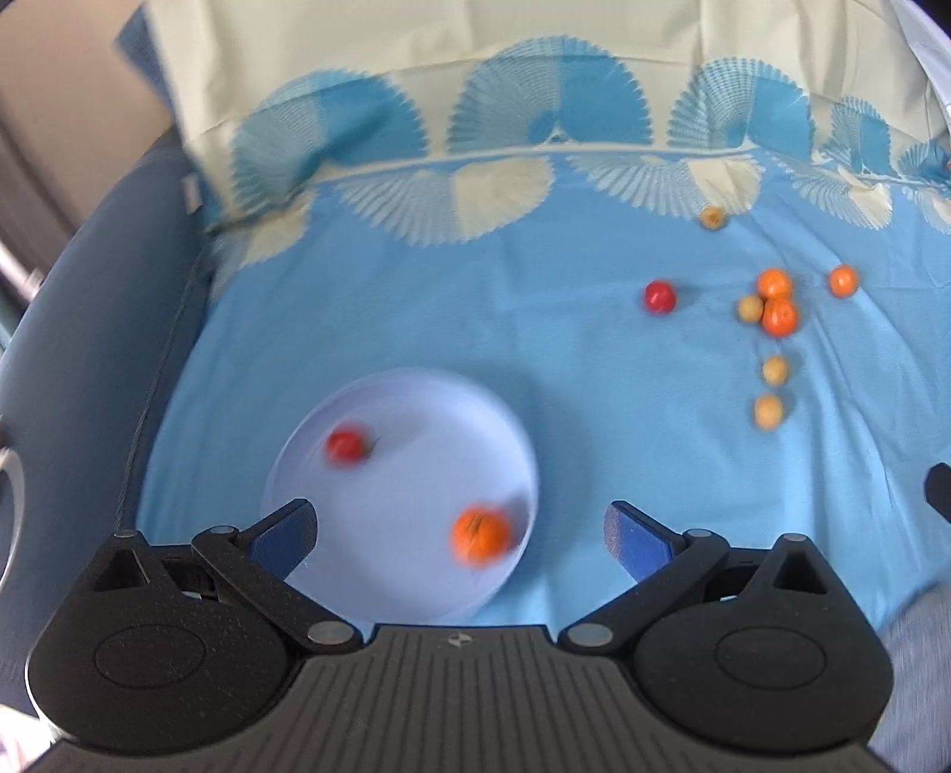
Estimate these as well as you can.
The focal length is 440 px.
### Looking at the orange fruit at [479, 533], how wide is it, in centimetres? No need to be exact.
4 centimetres.

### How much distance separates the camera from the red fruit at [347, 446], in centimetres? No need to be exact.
32 centimetres.

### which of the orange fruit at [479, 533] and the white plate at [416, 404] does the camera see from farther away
The white plate.

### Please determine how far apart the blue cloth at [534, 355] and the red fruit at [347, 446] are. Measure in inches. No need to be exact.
7 inches.

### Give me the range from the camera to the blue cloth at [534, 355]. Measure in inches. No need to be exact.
14 inches.

